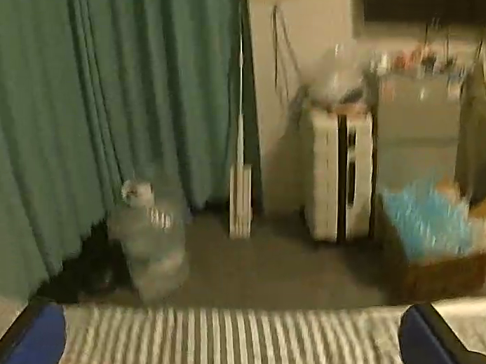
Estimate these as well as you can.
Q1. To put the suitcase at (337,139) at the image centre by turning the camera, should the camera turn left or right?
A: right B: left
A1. A: right

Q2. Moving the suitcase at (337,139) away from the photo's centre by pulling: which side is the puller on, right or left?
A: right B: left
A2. A: right

